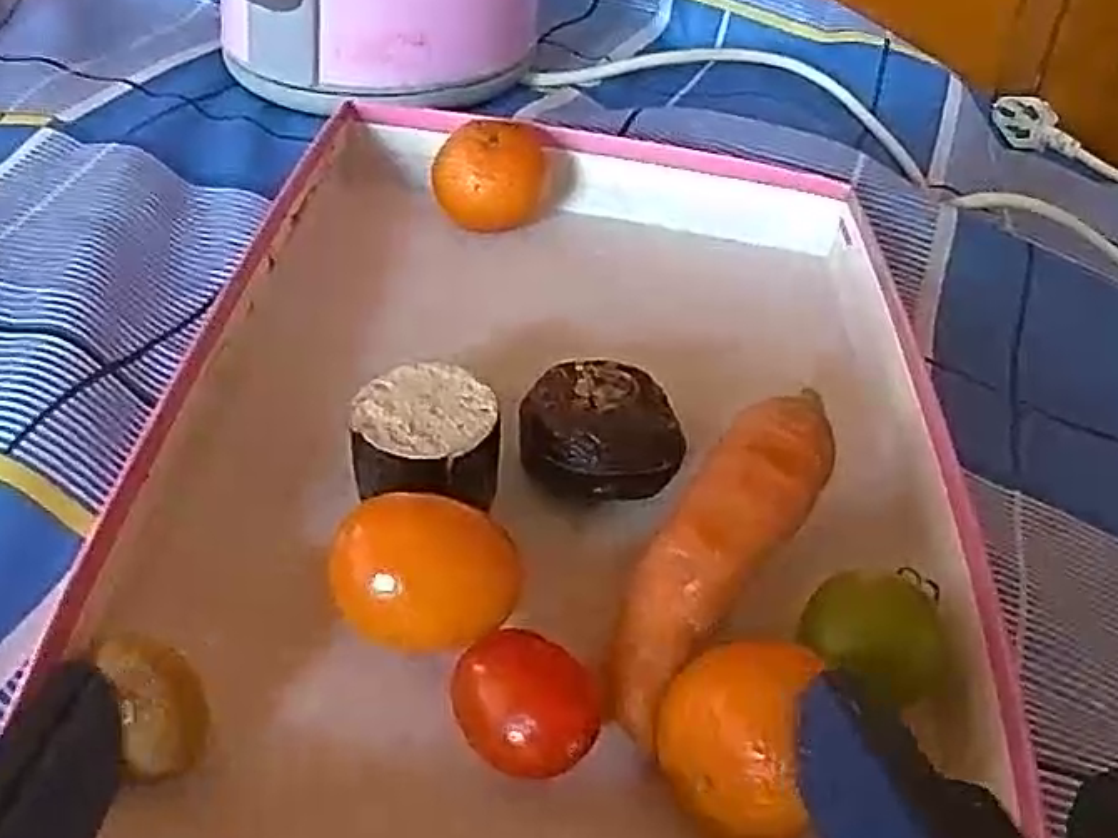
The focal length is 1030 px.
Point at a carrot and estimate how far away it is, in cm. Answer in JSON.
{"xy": [725, 543], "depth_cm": 21.4}
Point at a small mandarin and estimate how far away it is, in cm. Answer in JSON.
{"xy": [491, 172], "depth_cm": 32.2}
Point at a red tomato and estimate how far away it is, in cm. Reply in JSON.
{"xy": [528, 701], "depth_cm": 18.1}
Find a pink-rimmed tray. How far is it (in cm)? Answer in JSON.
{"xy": [284, 414], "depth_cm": 25.9}
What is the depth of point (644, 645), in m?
0.202
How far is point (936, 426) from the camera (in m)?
0.246
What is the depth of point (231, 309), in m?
0.258
